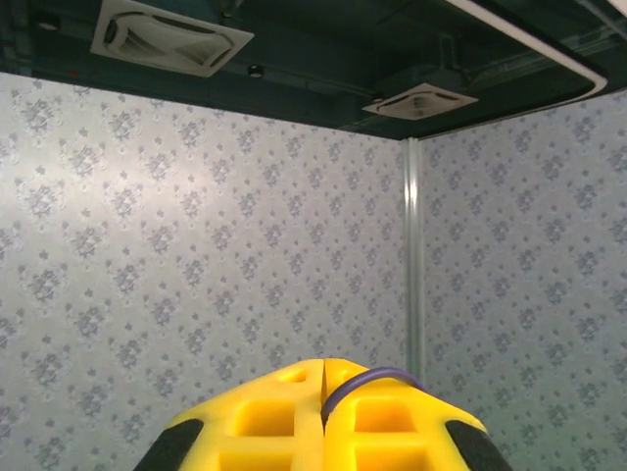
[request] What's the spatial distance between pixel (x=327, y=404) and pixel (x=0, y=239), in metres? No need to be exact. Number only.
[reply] 0.67
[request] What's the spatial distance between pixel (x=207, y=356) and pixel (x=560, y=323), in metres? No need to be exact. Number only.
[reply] 0.72
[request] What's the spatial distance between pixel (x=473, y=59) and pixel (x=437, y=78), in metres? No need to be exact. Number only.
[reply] 0.41
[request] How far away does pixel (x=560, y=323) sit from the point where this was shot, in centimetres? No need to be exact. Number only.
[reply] 78
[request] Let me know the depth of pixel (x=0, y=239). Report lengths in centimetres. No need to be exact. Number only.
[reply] 55
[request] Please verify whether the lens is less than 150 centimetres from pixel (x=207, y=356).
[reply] yes
